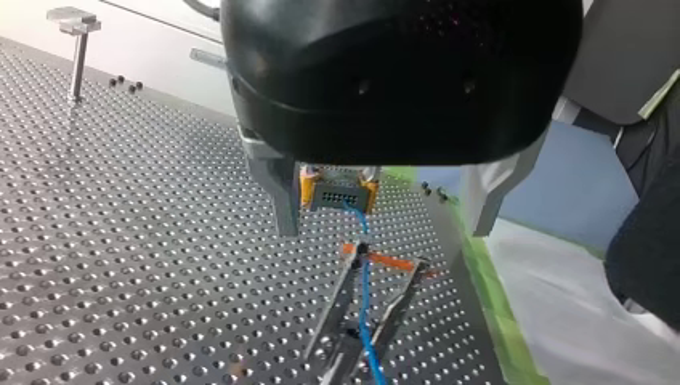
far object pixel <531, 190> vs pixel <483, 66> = pixel <531, 190>
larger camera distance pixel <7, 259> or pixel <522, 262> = pixel <522, 262>
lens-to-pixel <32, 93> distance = 61.4 cm
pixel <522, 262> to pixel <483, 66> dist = 67.9 cm
